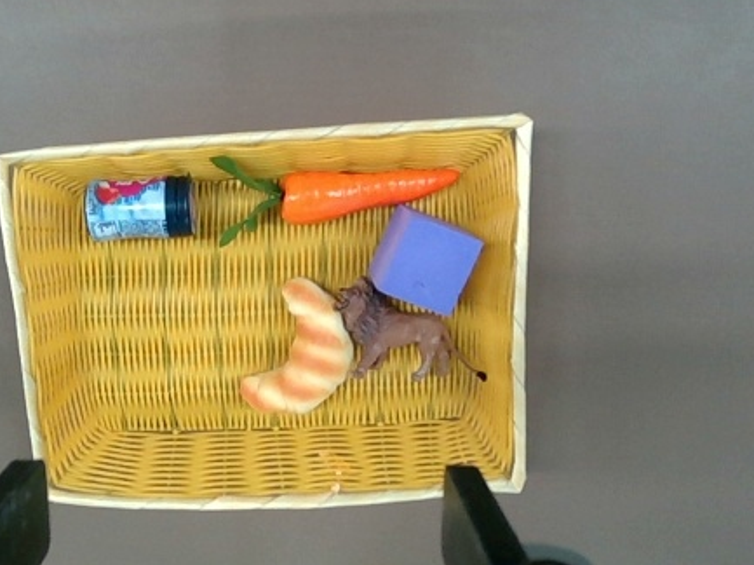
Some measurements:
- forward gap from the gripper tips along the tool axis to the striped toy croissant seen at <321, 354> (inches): 15
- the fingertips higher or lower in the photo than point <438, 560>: higher
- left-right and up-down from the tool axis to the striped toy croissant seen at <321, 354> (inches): 1 to the right, 3 down
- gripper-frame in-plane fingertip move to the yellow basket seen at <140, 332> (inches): 5 to the left, 3 down
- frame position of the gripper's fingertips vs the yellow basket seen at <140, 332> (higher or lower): lower
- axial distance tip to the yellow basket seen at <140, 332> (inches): 16
